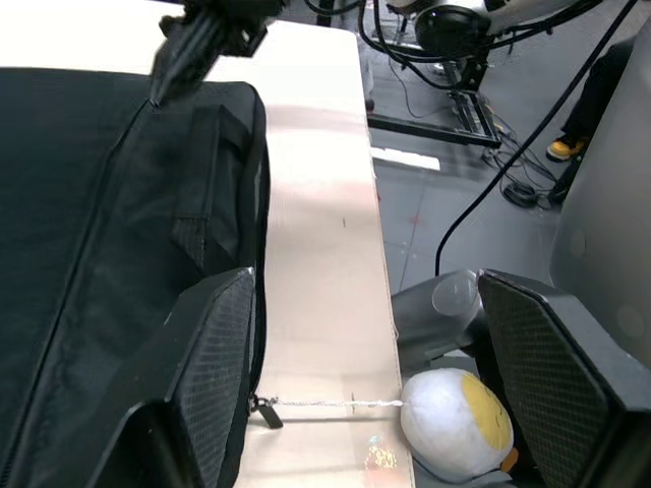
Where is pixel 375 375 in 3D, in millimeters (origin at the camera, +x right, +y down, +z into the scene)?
(31, 79, 237)

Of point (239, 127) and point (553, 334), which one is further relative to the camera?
point (239, 127)

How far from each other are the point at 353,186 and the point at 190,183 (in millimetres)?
149

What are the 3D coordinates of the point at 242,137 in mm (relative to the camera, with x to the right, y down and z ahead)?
(-63, -82, 316)

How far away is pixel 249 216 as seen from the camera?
0.915 feet

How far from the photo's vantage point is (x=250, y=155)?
317 mm

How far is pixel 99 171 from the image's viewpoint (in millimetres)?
267

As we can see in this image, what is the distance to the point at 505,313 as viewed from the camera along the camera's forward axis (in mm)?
91

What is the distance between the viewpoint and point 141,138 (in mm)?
293

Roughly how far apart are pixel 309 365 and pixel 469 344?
11.84 inches

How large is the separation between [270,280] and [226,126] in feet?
0.410

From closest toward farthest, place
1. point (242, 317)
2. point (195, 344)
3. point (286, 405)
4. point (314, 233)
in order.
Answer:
point (195, 344) < point (242, 317) < point (286, 405) < point (314, 233)

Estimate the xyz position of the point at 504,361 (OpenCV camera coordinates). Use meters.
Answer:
(0.042, 0.027, 0.091)

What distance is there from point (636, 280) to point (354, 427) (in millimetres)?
188

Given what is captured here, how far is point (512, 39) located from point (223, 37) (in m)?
0.260

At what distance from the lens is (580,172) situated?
296 millimetres

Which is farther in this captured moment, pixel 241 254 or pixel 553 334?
pixel 241 254

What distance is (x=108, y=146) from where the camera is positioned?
0.289 metres

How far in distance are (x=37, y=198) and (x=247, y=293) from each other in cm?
22.4

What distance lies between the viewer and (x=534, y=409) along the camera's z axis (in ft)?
0.253

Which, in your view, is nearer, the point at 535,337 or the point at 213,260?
the point at 535,337

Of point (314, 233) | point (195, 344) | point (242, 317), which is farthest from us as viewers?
point (314, 233)

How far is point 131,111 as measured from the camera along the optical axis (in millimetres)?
326
